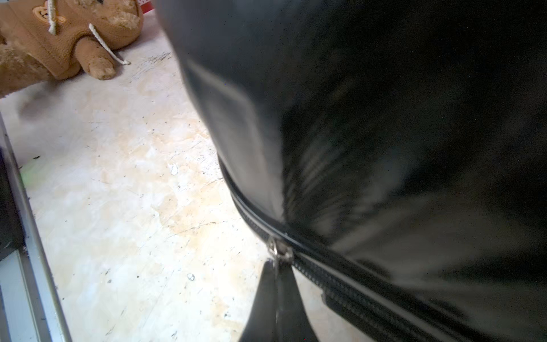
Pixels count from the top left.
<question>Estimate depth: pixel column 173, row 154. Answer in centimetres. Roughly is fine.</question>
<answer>It's 27 centimetres away.</answer>
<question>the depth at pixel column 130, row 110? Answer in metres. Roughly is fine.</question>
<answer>It's 0.32 metres away.</answer>
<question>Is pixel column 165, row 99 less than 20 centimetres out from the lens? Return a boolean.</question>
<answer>false</answer>
